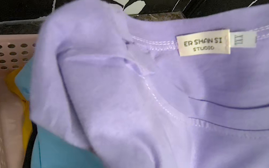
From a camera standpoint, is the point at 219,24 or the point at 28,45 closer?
the point at 219,24

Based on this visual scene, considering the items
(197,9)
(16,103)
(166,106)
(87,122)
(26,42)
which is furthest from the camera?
(197,9)

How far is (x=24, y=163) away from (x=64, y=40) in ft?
0.723

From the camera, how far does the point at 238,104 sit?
13.4 centimetres

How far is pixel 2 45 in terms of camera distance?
245 mm

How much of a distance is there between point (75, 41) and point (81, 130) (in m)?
0.037

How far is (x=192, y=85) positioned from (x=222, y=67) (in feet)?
0.079

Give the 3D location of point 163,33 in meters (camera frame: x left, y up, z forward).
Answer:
(-0.020, 0.033, 0.126)

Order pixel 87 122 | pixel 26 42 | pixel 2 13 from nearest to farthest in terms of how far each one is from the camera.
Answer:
pixel 87 122, pixel 26 42, pixel 2 13

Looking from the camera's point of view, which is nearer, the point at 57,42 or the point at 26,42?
the point at 57,42

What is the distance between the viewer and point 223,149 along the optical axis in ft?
0.451

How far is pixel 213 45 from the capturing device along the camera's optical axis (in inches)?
5.09

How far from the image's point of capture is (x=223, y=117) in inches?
5.39

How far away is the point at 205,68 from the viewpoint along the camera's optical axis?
0.438ft

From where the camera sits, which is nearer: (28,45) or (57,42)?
(57,42)

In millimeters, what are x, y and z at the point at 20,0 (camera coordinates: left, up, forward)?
(203, 140, 333)

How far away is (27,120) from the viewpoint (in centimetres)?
26.7

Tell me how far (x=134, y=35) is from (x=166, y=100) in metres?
0.047

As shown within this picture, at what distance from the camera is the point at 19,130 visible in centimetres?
26.8

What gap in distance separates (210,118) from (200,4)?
1.871ft

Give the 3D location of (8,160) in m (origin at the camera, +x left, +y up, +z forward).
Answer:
(0.168, -0.096, 0.245)

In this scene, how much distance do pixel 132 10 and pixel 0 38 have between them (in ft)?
1.119

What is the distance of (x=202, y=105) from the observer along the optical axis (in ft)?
0.457
